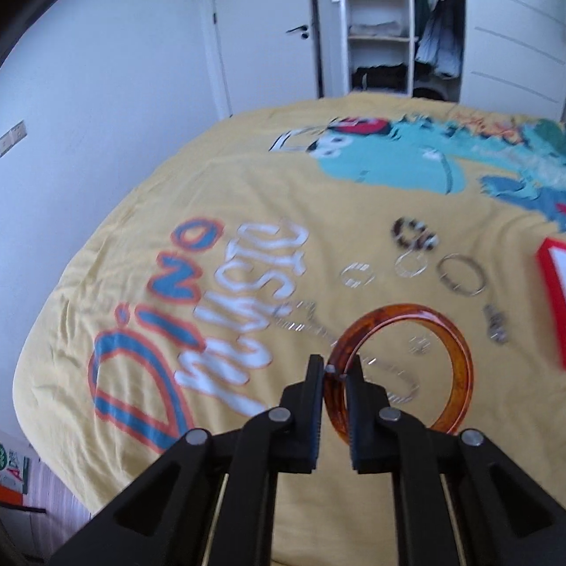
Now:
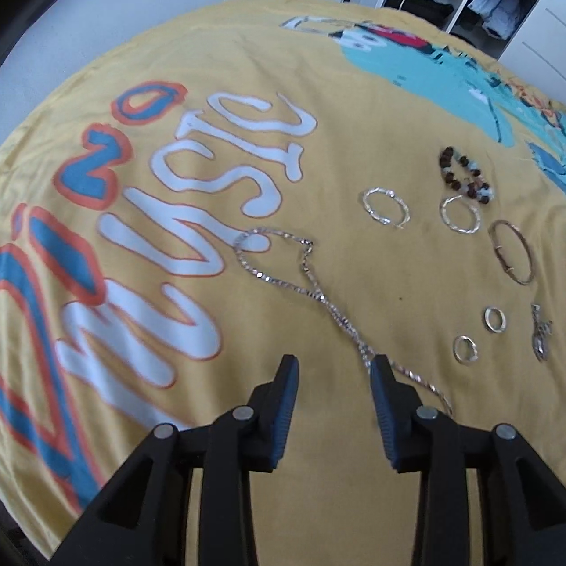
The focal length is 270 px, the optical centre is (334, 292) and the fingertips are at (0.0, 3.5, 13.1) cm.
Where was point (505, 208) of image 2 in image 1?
[451, 245]
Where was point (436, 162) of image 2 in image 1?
[391, 233]
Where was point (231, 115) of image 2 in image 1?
[256, 239]
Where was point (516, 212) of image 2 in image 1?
[463, 243]
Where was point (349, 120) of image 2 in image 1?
[329, 225]
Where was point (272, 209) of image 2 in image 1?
[290, 292]
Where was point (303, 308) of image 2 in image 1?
[313, 338]
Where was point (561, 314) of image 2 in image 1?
[520, 305]
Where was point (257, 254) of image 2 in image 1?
[286, 315]
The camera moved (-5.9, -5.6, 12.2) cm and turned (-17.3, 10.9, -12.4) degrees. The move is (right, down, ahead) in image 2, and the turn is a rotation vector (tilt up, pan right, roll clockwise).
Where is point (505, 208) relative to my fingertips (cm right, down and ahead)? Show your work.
Match in image 1: (451, 245)
Lens distortion: too large to triangulate
Estimated depth ≈ 23.8 cm
Right of the camera ≈ 18.3 cm
Down from the camera ≈ -9.0 cm
From the fingertips = (right, down, depth) - fingertips = (18.3, -9.0, 23.8) - (0.0, 3.5, 13.1) = (18.3, -12.5, 10.7) cm
Between the fingers? no
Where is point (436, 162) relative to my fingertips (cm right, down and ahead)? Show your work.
Match in image 1: (391, 233)
Lens distortion: too large to triangulate
Estimated depth ≈ 23.0 cm
Right of the camera ≈ 10.0 cm
Down from the camera ≈ -12.7 cm
From the fingertips = (right, down, depth) - fingertips = (10.0, -12.7, 23.0) - (0.0, 3.5, 13.1) = (10.0, -16.2, 9.9) cm
Between the fingers? no
